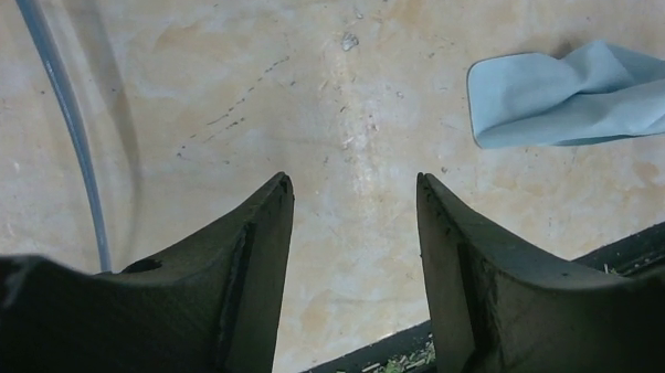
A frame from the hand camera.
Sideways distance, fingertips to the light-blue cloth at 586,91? Right: 138 mm.
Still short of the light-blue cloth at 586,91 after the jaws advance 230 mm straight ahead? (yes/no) No.
